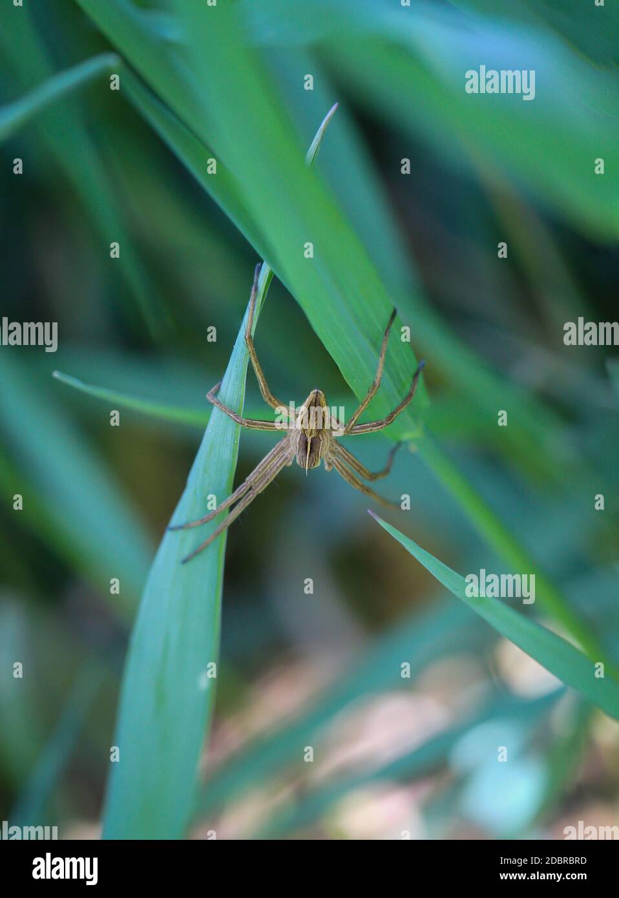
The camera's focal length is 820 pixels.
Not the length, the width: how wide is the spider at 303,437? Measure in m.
0.043

